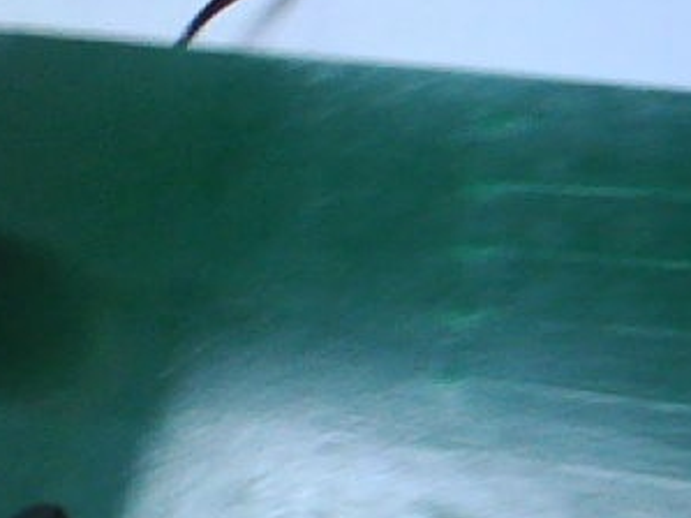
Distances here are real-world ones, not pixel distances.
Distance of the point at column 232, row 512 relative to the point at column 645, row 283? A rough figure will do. Roughly 0.10 m
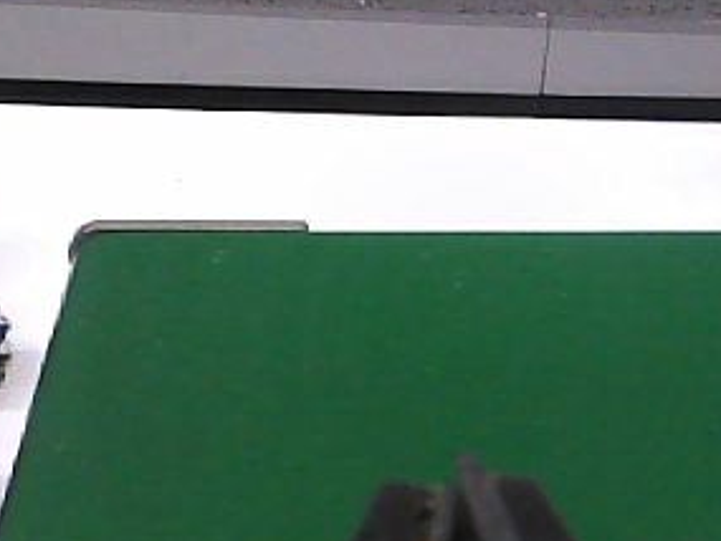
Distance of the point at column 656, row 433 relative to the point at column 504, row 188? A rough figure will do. Roughly 0.23 m
